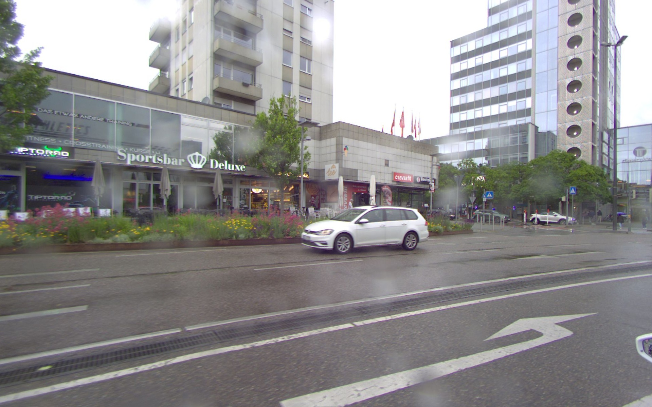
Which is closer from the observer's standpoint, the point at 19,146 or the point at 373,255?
the point at 373,255

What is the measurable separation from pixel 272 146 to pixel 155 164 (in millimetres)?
7115

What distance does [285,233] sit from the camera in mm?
12591

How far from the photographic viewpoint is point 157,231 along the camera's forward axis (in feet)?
35.0

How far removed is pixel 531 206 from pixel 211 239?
64.1m

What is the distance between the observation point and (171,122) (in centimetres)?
2177

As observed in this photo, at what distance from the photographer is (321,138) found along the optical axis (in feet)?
93.8

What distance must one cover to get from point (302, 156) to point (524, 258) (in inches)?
644

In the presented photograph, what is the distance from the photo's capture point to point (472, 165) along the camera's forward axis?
62048 millimetres

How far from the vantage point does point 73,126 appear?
18.4 m

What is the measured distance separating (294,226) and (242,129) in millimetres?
17101

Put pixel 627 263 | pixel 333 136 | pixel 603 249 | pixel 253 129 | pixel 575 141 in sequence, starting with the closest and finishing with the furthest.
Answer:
pixel 627 263 → pixel 603 249 → pixel 253 129 → pixel 333 136 → pixel 575 141

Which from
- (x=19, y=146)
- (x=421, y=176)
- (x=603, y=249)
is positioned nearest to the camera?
(x=603, y=249)

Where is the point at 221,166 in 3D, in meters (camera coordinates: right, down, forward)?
(-7.40, -2.65, 23.15)

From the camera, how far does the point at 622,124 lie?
59.2 meters

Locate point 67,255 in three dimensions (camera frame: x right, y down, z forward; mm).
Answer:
(-6410, 1169, 8196)

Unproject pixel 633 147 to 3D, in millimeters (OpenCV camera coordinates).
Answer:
(52876, -9691, 57969)

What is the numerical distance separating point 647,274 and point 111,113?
24.1 m

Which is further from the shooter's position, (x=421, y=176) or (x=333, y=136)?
(x=421, y=176)

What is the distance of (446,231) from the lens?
17.2 metres

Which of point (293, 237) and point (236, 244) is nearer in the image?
point (236, 244)

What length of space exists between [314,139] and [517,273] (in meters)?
23.1

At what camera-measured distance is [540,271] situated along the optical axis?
7.51 meters
